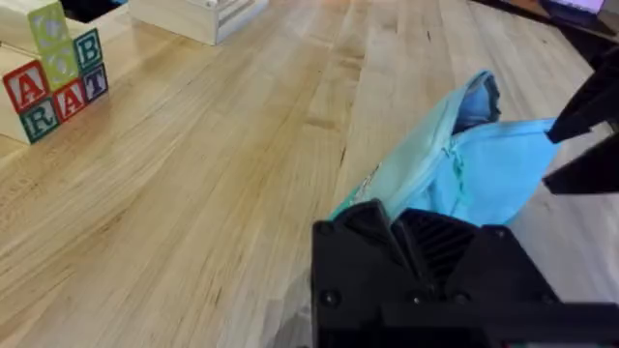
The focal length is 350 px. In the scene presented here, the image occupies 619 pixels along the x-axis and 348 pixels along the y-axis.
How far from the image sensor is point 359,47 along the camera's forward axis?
0.52 m

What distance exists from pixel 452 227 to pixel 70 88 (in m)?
0.30

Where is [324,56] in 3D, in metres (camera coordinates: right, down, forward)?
(0.024, -0.164, 0.475)

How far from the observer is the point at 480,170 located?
0.748 feet

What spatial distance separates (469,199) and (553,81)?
0.52 m

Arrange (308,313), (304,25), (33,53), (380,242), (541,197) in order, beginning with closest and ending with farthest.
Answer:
(380,242) < (308,313) < (33,53) < (541,197) < (304,25)

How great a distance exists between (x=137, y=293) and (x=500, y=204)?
0.779 ft

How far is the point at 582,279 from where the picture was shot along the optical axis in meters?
0.29

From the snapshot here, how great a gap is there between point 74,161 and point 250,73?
20.7cm

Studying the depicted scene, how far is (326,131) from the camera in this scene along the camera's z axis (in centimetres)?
35.7

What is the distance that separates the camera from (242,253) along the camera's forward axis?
240 millimetres

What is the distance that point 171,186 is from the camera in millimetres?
267

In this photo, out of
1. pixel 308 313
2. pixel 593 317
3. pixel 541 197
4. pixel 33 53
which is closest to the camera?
pixel 593 317

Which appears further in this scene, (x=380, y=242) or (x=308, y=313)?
(x=308, y=313)

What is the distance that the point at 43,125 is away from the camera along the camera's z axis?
267 mm

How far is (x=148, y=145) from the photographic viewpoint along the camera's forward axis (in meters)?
0.29

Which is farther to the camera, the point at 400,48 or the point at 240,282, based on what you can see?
the point at 400,48

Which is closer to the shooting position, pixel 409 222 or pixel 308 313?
pixel 409 222

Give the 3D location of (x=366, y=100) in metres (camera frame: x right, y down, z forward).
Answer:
(0.070, -0.093, 0.419)

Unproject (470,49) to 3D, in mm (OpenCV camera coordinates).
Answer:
(288, -226, 619)

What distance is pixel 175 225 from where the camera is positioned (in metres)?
0.24

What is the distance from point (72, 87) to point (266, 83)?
0.18 m

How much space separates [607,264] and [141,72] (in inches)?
18.66
